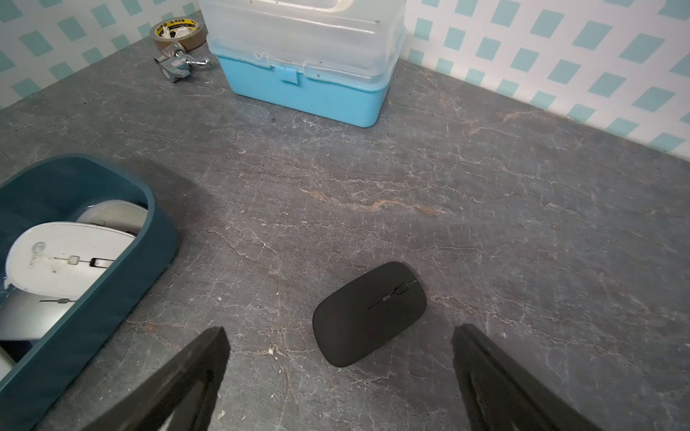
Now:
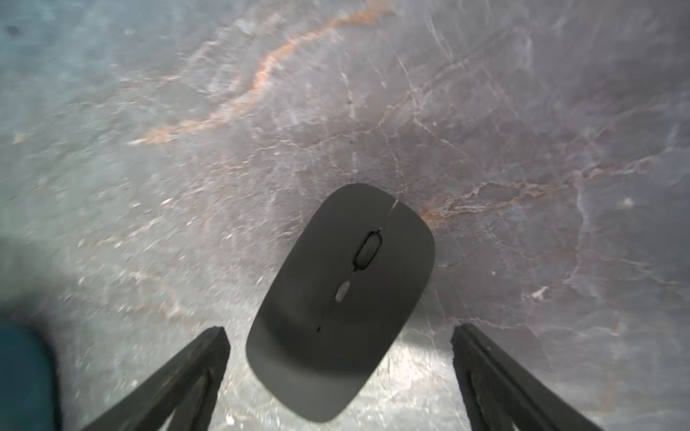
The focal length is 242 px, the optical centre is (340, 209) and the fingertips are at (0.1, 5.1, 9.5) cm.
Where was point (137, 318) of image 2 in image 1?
[248, 264]
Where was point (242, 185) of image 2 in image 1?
[346, 237]
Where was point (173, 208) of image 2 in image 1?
[305, 226]
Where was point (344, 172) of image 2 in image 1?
[395, 259]
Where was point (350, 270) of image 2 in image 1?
[391, 292]
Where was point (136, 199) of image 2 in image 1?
[288, 211]
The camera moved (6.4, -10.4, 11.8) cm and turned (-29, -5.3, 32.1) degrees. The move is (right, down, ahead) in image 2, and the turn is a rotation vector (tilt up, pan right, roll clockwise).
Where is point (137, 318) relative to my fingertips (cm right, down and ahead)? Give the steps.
In image 1: (248, 264)
Lens distortion: small
Without the rotation = (248, 264) rotated by (29, 5.3, -32.1) degrees = (282, 178)
Parallax in x = 282 − 137 = 145 px
Pixels from centre = 282 − 340 = -58 px
Depth = (focal length × move right − pixels from centre × move ahead) ÷ parallax = (242 × 6.4 − (-58) × 11.8) ÷ 145 = (1548.8 − (-684.4)) ÷ 145 = 2233.2 ÷ 145 = 15.4 cm
Right of the camera ≈ -13.0 cm
Down from the camera ≈ 6.5 cm
From the fingertips = (right, down, depth) − fingertips = (-13.0, 6.5, 15.4) − (0.1, 5.1, 9.5) = (-13.1, 1.4, 5.9) cm
Between the fingers? no
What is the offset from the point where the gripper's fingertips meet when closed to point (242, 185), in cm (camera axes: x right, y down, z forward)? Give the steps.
In image 1: (346, 237)
Lens distortion: small
Without the rotation = (346, 237) rotated by (29, 5.3, -32.1) degrees = (348, 101)
Parallax in x = 348 − 242 = 106 px
Pixels from centre = 348 − 340 = 8 px
Depth = (focal length × move right − pixels from centre × move ahead) ÷ parallax = (242 × 6.4 − 8 × 11.8) ÷ 106 = (1548.8 − 94.4) ÷ 106 = 1454.4 ÷ 106 = 13.7 cm
Right of the camera = (x − centre x) × depth ÷ focal length = (242 − 340) × 13.7 ÷ 242 = -5.5 cm
Down from the camera = (y − centre y) × depth ÷ focal length = (185 − 209) × 13.7 ÷ 242 = -1.4 cm
From the fingertips = (right, down, depth) − fingertips = (-5.5, -1.4, 13.7) − (0.1, 5.1, 9.5) = (-5.6, -6.5, 4.2) cm
Between the fingers? no
